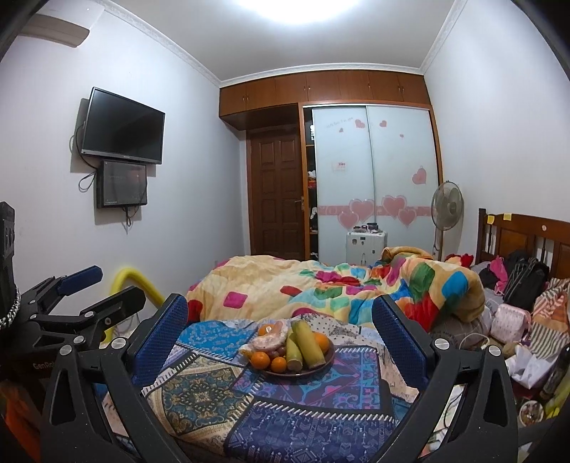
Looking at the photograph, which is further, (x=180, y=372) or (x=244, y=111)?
(x=244, y=111)

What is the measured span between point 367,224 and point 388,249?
0.829 metres

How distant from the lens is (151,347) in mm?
75

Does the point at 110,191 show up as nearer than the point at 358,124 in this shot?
Yes

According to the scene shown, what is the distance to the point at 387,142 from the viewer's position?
195.8 centimetres

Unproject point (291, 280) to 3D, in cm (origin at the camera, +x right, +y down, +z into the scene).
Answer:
(5.9, 20.6, 100.8)

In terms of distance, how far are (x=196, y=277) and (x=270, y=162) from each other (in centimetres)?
181.9

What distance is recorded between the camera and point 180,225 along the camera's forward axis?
1825 millimetres

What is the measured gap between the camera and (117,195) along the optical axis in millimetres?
1083

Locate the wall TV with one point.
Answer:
(123,125)

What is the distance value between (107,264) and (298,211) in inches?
91.25

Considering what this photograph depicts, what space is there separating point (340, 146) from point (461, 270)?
6.239ft

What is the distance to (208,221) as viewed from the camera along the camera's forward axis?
228.5 centimetres

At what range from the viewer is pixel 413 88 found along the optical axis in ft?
5.647

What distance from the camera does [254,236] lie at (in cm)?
314.1

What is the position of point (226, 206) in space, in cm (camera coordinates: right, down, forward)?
(-65.0, -37.5, 266.9)

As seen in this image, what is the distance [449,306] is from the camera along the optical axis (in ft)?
1.757

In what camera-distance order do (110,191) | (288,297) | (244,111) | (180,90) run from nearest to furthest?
(288,297)
(110,191)
(180,90)
(244,111)
